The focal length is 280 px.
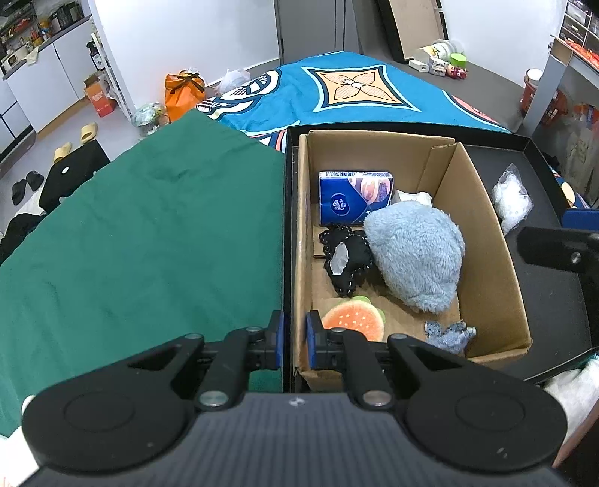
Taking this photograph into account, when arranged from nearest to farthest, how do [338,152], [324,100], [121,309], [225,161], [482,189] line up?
1. [482,189]
2. [338,152]
3. [121,309]
4. [225,161]
5. [324,100]

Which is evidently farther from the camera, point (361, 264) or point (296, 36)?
point (296, 36)

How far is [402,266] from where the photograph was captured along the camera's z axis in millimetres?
197

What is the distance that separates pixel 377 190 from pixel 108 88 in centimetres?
191.6

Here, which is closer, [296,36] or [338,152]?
[338,152]

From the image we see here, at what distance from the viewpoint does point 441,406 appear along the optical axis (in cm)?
5.1

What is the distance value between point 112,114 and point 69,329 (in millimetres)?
1767

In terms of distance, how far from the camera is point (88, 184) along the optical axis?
0.382m

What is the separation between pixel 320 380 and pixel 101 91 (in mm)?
2032

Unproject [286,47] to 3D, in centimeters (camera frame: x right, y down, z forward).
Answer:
(-4.8, -119.2, 133.0)

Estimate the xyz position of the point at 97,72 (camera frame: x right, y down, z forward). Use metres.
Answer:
(-1.286, -1.155, 1.190)

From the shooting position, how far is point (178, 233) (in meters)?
0.316

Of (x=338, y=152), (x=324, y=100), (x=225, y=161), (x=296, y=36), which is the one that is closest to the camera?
(x=338, y=152)

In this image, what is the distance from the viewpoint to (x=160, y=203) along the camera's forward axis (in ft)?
1.128

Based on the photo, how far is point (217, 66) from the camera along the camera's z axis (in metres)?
1.208

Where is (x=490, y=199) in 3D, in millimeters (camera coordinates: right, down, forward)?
(260, -67, 299)

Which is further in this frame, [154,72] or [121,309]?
[154,72]

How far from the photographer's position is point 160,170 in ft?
1.240

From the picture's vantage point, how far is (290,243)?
26.9 cm

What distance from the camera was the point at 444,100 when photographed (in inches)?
16.46

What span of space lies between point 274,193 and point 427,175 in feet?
0.585

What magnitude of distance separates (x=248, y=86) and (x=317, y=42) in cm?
102.2

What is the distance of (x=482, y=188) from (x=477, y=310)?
101 mm
